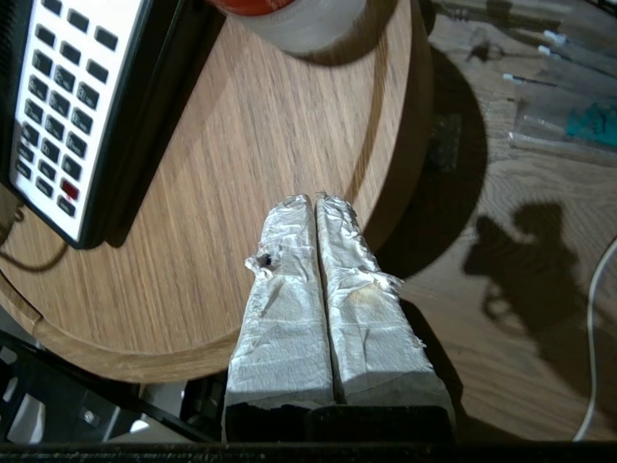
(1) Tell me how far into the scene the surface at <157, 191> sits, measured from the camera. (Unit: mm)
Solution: 273
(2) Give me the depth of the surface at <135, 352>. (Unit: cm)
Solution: 29.2
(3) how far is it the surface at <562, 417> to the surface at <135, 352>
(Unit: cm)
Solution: 78.4
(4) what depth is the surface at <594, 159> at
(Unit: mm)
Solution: 689
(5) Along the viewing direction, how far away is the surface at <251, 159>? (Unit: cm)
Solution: 24.5
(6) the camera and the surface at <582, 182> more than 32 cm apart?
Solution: yep
